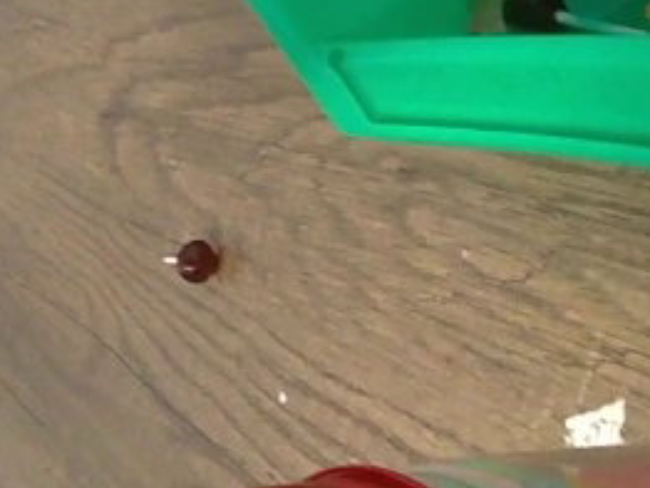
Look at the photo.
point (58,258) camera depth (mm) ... 481
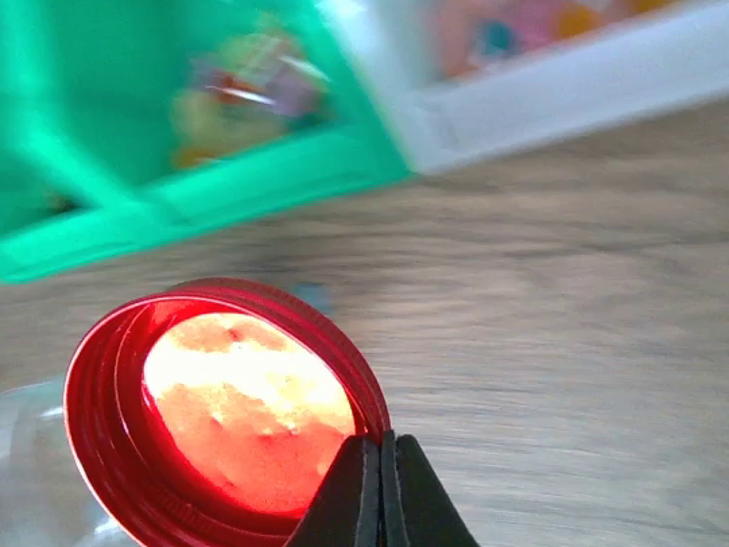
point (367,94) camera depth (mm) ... 158
